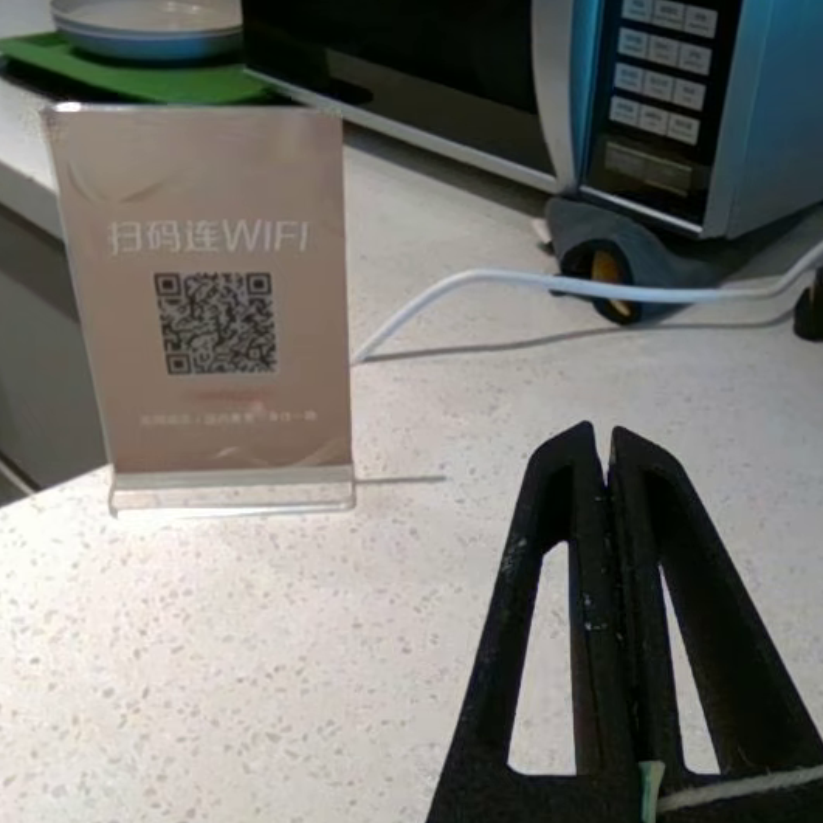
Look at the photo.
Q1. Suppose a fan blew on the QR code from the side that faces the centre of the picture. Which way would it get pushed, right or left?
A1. Left

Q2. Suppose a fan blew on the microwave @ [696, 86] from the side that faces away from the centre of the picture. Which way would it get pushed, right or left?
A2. Left

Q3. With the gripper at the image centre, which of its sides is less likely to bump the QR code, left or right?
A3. Right

